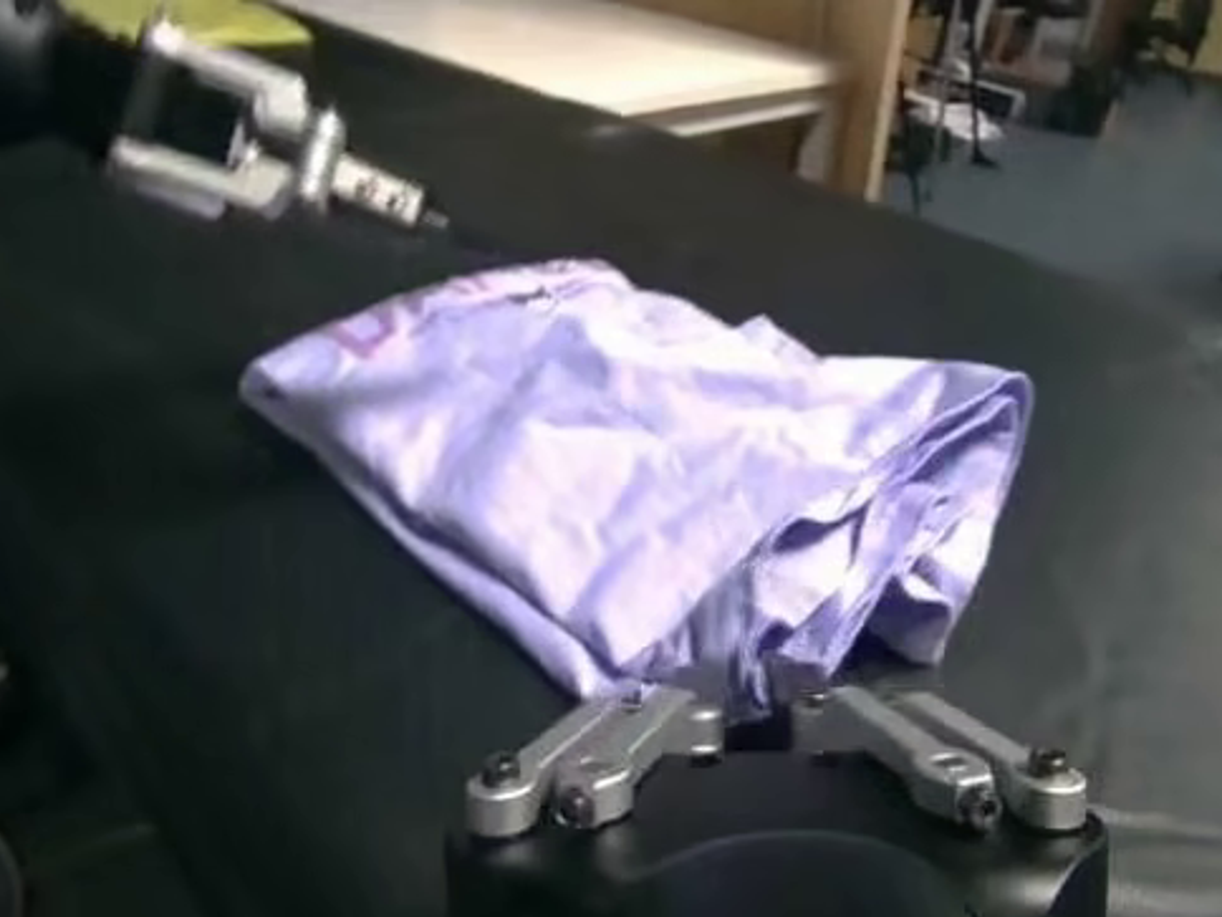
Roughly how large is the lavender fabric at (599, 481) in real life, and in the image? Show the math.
Physical span ≈ 28.8 cm
Opposite edges: (244, 387), (976, 581)
Apparent span = √((976 − 244)² + (581 − 387)²) = 757 px
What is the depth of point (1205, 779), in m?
0.26
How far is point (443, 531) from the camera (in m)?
0.29
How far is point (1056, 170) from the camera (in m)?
3.98
